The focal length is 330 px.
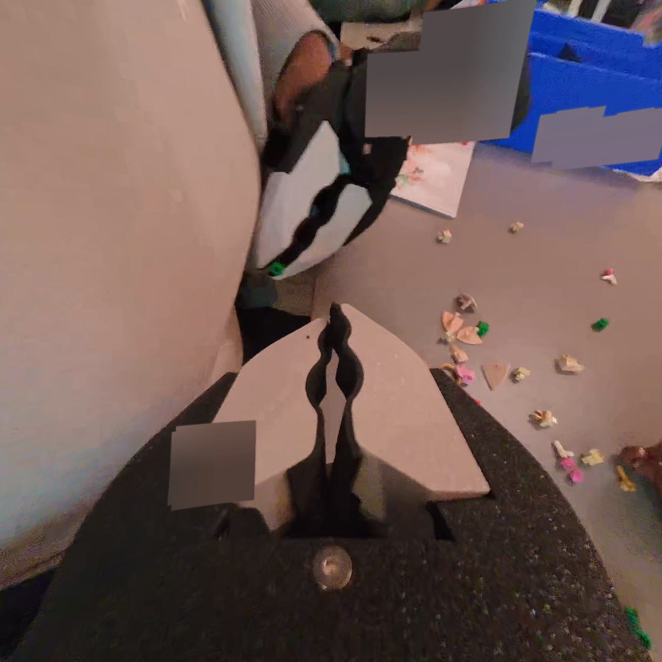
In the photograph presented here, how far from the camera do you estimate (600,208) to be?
1.320 feet

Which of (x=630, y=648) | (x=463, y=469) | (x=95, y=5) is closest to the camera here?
(x=630, y=648)

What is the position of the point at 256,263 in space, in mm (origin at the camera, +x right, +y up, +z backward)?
(-46, 42, -205)

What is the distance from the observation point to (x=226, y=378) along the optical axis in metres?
0.091

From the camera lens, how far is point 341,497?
171 millimetres

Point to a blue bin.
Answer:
(618, 81)

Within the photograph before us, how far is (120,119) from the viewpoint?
0.320 feet

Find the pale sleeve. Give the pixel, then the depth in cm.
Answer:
(93, 207), 9.1 cm

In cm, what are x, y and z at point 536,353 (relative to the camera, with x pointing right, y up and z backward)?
(16.0, -1.8, -25.1)

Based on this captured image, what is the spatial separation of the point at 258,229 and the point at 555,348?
0.793 ft

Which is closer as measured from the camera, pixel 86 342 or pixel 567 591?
pixel 567 591

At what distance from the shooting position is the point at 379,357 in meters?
0.099

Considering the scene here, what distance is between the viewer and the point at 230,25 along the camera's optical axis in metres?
0.156

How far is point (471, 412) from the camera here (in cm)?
8.0

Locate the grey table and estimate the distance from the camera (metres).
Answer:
[534, 249], 0.331 metres

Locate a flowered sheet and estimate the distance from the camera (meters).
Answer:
[433,177], 0.380 meters

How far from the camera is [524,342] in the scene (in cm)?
25.6

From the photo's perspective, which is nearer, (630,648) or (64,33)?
(630,648)

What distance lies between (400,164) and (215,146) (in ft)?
0.469

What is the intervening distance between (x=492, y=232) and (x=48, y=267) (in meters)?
0.360

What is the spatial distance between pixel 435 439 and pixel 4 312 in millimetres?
100
